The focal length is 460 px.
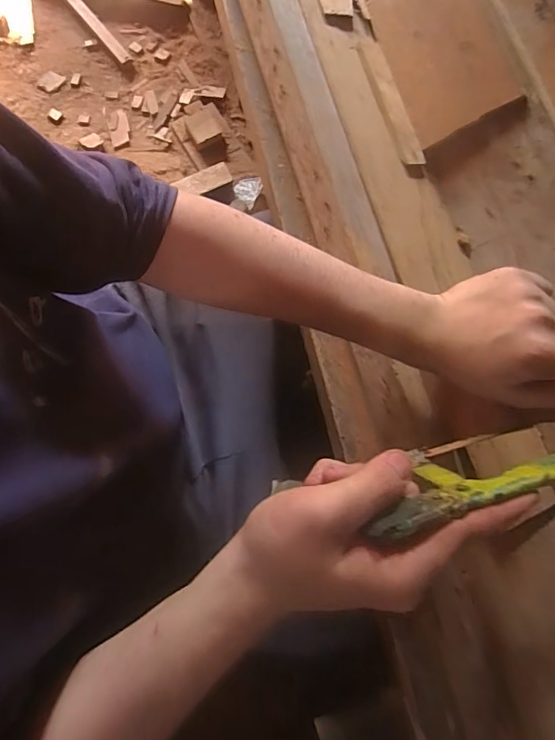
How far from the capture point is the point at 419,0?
0.488 meters

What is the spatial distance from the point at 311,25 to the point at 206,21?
51.4 cm

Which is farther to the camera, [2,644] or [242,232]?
[242,232]

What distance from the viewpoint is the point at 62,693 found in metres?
0.311

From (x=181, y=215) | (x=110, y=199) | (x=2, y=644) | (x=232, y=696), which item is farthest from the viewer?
(x=232, y=696)

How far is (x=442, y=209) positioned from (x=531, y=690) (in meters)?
0.444

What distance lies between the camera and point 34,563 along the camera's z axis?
0.864 feet

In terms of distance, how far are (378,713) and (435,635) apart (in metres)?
0.176

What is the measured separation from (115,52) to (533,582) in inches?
40.87

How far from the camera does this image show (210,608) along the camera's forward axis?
0.285 meters

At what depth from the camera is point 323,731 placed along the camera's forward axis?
0.572 meters

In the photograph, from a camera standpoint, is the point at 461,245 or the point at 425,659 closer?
the point at 425,659

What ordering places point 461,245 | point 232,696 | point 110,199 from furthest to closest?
1. point 232,696
2. point 461,245
3. point 110,199

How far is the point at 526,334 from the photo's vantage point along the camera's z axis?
32.7 cm

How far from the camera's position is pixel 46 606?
28.0 centimetres

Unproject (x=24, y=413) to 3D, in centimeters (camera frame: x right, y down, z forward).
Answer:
(-16.2, 2.4, 28.1)

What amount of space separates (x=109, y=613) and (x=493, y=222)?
51.1cm

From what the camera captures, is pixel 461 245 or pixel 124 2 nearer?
pixel 461 245

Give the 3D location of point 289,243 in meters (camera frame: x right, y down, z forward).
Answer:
(0.006, -0.104, 0.357)

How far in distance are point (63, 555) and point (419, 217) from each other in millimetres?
445

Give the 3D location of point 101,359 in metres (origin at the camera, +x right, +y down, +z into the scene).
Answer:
(-0.170, -0.015, 0.423)

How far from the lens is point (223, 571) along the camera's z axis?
29.1 cm

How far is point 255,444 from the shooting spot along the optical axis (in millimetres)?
549
